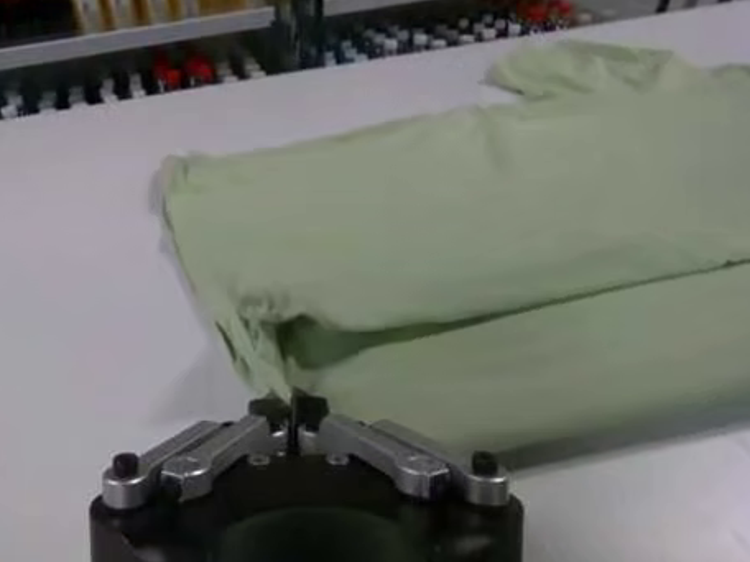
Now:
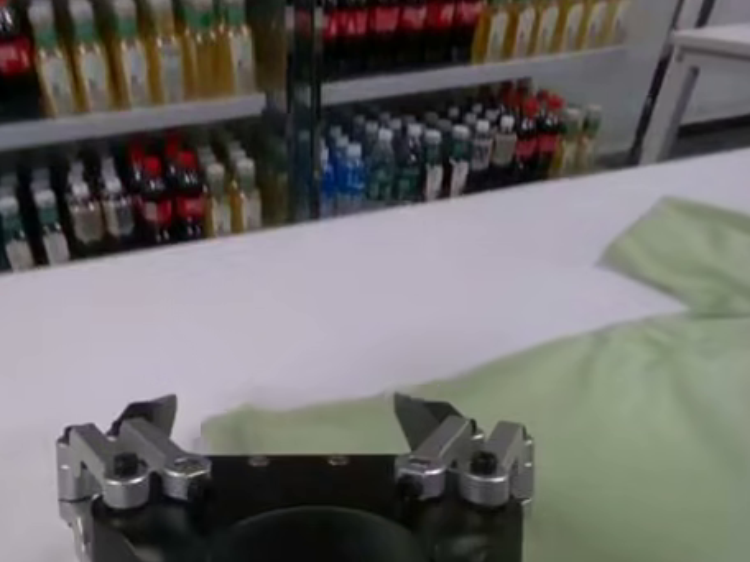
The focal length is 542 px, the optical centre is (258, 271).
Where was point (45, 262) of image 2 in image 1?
hidden
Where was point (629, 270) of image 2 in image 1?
[514, 93]
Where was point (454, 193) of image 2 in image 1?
hidden
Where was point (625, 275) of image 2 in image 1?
[510, 97]
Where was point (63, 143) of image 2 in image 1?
[94, 58]
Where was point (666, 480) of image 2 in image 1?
[465, 188]
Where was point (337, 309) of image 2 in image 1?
[277, 121]
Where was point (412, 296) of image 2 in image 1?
[335, 113]
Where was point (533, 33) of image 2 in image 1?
out of view
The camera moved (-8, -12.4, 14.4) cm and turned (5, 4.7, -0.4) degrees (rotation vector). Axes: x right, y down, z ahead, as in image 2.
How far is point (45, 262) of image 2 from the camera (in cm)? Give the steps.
Same point in image 1: hidden, so can't triangulate
Estimated depth ≈ 117.3 cm
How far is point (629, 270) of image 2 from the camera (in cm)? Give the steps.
Same point in image 1: (514, 93)
Lens distortion: small
Without the rotation = (514, 93) rotated by (-5, -4.7, 0.4) degrees = (457, 151)
Parallax in x = 457 − 629 = -172 px
Pixels from centre = 457 − 258 = 199 px
Depth = (focal length × move right − pixels from centre × move ahead) / parallax = (542 × (-8) − 199 × 14.4) / (-172) = (-4336 − 2865.6) / (-172) = -7201.6 / (-172) = 41.9 cm
